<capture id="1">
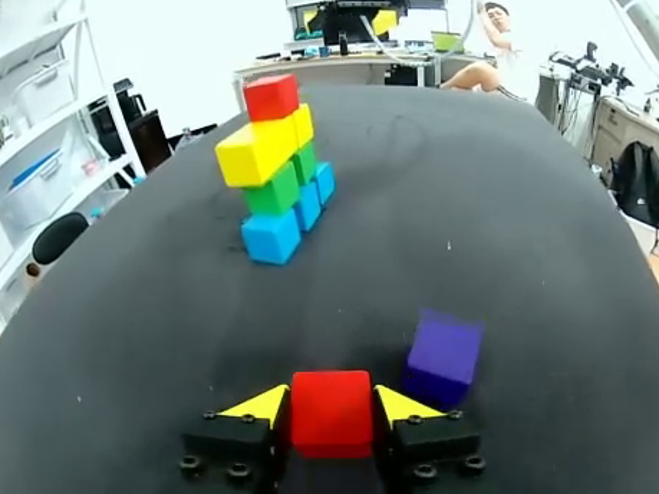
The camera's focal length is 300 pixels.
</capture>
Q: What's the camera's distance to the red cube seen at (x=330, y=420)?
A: Roughly 9.7cm.
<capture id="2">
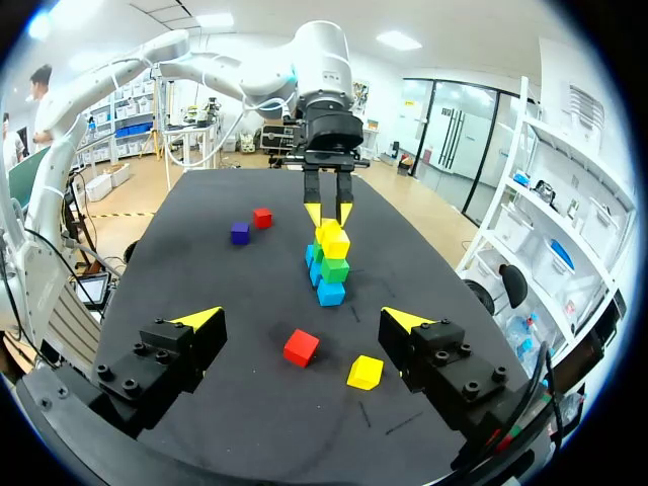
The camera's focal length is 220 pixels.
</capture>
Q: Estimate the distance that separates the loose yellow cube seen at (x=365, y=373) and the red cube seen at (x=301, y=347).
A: Roughly 7.7cm.
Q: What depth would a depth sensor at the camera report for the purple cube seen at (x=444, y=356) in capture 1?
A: Roughly 11.9cm.
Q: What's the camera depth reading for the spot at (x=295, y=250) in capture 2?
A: Roughly 39.9cm.
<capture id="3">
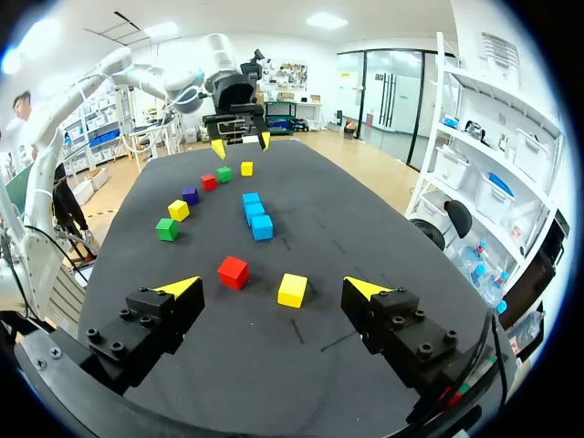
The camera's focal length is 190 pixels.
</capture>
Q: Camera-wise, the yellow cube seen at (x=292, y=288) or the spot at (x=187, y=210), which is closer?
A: The yellow cube seen at (x=292, y=288).
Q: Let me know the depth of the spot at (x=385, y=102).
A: Roughly 304.9cm.
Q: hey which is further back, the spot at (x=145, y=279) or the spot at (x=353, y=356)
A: The spot at (x=145, y=279).
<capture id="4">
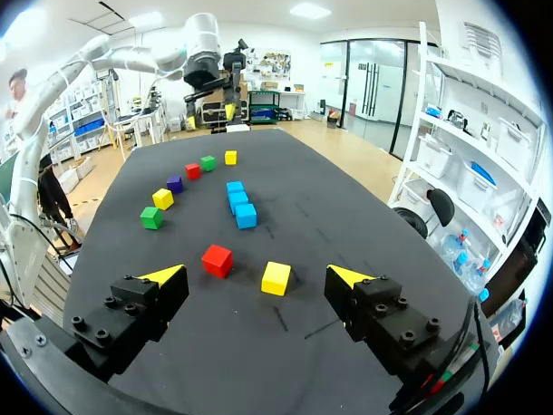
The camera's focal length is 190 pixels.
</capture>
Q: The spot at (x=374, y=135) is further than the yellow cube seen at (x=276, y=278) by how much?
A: Roughly 315.9cm.
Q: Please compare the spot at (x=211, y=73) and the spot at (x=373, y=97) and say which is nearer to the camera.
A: The spot at (x=211, y=73).
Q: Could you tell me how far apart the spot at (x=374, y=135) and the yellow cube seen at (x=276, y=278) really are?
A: Roughly 406.7cm.
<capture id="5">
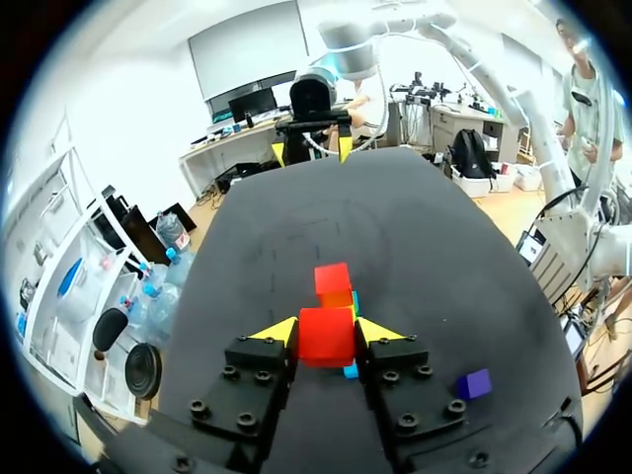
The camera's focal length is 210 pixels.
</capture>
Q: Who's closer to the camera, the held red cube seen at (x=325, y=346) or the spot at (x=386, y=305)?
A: The held red cube seen at (x=325, y=346).
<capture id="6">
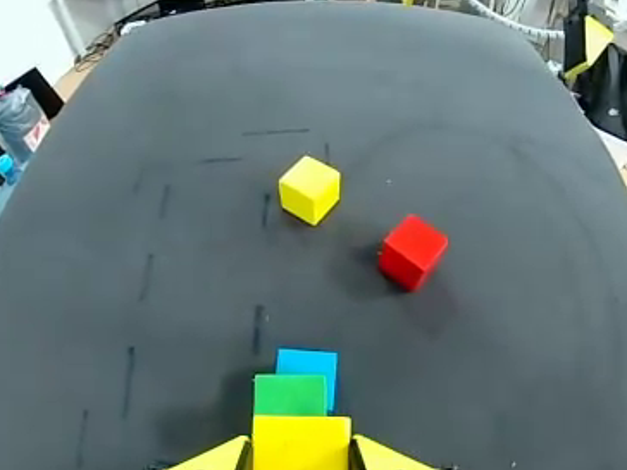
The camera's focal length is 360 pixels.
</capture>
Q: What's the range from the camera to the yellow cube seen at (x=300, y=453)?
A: Roughly 10.2cm.
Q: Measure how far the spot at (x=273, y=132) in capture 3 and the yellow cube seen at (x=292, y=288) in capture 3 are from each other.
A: Roughly 410.7cm.
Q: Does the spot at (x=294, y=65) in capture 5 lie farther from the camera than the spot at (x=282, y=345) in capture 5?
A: Yes.
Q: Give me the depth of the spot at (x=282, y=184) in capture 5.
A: Roughly 61.6cm.
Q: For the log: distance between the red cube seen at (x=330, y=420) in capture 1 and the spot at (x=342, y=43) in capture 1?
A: Roughly 269.6cm.
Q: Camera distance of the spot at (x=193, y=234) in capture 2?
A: Roughly 38.7cm.
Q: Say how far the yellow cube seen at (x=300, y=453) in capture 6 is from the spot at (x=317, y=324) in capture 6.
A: Roughly 11.6cm.
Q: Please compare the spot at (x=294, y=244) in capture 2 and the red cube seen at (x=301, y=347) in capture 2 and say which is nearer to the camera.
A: The red cube seen at (x=301, y=347) in capture 2.
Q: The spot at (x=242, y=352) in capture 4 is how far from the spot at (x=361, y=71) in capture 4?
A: Roughly 459.4cm.
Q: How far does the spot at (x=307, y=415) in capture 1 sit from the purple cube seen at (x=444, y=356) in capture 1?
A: Roughly 6.3cm.
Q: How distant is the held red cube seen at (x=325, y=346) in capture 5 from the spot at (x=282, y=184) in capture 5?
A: Roughly 58.1cm.
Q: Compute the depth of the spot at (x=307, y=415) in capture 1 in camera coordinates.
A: Roughly 9.8cm.
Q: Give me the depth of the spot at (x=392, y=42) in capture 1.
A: Roughly 239.9cm.
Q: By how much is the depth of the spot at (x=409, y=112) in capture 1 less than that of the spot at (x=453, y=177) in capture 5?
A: 112.5cm.
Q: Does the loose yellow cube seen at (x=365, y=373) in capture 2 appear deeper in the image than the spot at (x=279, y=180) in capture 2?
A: No.
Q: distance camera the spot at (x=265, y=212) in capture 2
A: Roughly 44.1cm.
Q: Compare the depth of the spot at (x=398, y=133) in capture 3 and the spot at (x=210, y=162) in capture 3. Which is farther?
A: The spot at (x=398, y=133) in capture 3.
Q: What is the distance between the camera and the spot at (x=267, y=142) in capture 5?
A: Roughly 283.7cm.
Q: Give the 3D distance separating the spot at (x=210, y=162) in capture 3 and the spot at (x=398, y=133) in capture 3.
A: Roughly 377.8cm.
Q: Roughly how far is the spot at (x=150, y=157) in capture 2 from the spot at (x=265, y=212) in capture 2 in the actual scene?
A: Roughly 424.6cm.
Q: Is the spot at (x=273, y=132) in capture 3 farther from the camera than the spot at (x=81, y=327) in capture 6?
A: Yes.
